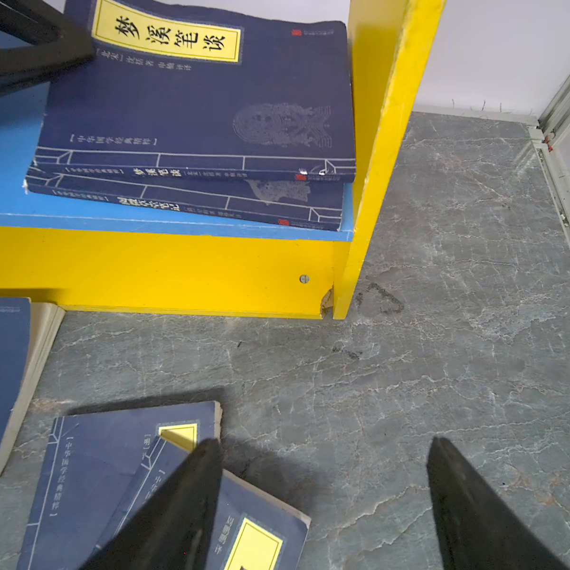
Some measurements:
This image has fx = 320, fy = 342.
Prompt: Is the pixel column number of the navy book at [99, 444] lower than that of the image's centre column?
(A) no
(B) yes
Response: (B)

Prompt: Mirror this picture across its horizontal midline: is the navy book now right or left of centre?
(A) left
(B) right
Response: (A)

